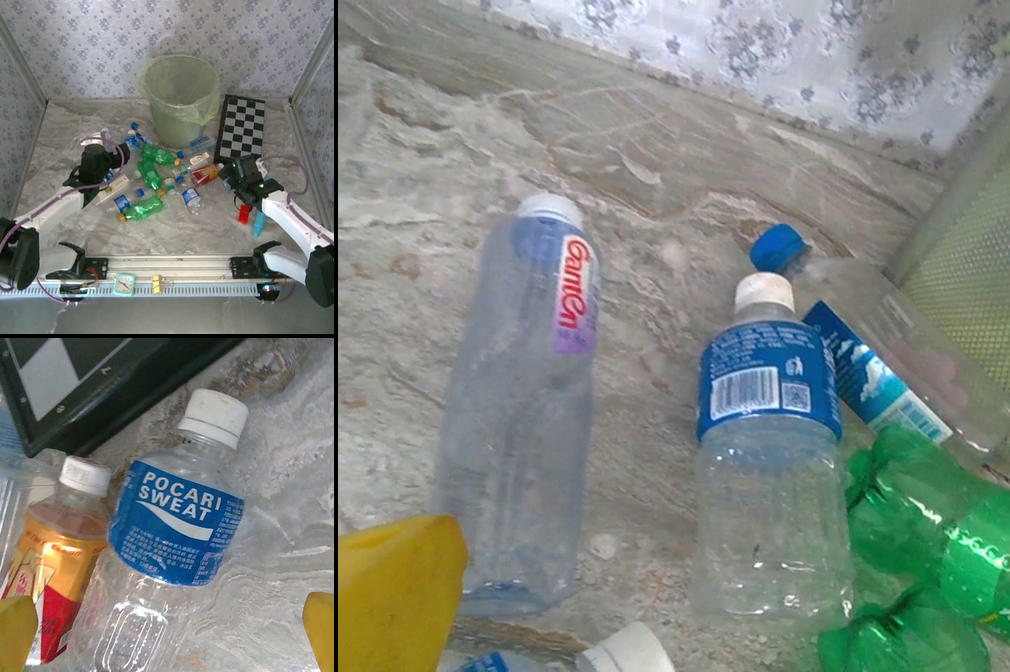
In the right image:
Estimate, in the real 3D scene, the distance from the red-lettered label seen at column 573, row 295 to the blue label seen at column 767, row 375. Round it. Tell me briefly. The distance is about 9 cm.
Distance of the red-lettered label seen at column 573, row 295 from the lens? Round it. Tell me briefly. 23 cm or so.
